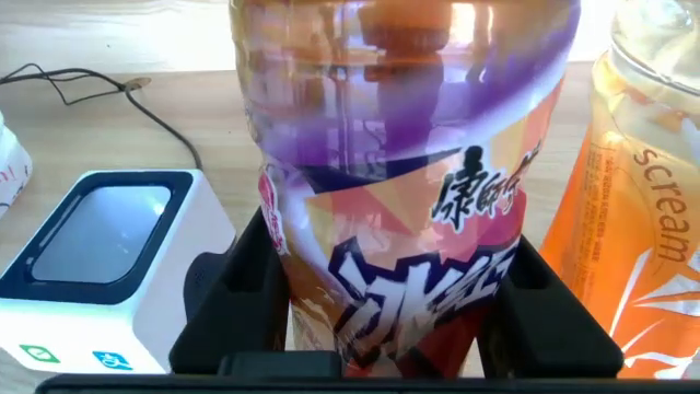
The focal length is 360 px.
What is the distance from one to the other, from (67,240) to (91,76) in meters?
0.447

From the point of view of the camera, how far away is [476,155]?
6.2 centimetres

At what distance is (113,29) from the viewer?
0.500m

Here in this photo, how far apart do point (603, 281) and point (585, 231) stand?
0.64 inches

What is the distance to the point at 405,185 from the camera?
0.063 meters

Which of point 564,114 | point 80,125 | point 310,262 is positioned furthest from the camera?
point 80,125

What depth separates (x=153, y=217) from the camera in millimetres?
209

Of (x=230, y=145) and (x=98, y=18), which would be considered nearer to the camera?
(x=230, y=145)

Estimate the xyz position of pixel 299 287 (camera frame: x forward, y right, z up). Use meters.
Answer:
(0.084, -0.012, -0.021)

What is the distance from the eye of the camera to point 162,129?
392 mm

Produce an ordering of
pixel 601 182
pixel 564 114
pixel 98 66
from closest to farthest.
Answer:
1. pixel 601 182
2. pixel 564 114
3. pixel 98 66

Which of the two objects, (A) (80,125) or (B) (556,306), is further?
(A) (80,125)

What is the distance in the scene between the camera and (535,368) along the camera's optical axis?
0.066m

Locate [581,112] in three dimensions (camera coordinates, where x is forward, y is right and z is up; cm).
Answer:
(32.9, 21.5, 8.0)

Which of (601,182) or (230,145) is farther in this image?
(230,145)

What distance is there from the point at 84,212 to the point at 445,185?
23.2 cm

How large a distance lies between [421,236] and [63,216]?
0.759ft

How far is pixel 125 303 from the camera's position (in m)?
0.168

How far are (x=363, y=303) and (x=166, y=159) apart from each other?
33.4 centimetres

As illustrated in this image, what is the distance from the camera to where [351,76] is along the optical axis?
0.054m

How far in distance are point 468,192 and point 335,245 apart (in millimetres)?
27

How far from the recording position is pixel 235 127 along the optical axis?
378mm

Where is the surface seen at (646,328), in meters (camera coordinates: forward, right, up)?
(0.108, 0.091, -0.040)
